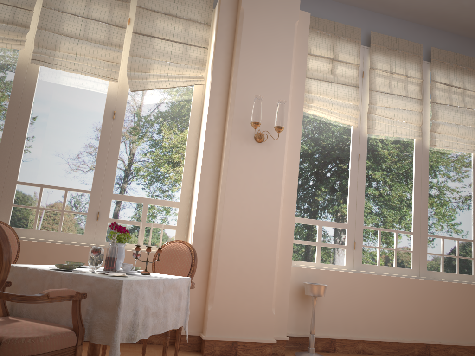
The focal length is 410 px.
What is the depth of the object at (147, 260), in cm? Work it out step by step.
Endpoints: (148, 245), (148, 274)
Actual size ≈ 18.3 cm
Apparent size = 274 - 245 = 29 px
Depth = focal length * actual size / apparent size = 410 * 18.3 / 29 = 258.7 cm
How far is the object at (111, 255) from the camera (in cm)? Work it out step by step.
Endpoints: (114, 233), (109, 272)
Actual size ≈ 22.7 cm
Apparent size = sqrt((114 - 109)^2 + (272 - 233)^2) = 39 px
Depth = focal length * actual size / apparent size = 410 * 22.7 / 39 = 238.6 cm
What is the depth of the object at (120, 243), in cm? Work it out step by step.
Endpoints: (110, 223), (120, 267)
Actual size ≈ 28.5 cm
Apparent size = sqrt((120 - 110)^2 + (267 - 223)^2) = 45 px
Depth = focal length * actual size / apparent size = 410 * 28.5 / 45 = 259.7 cm
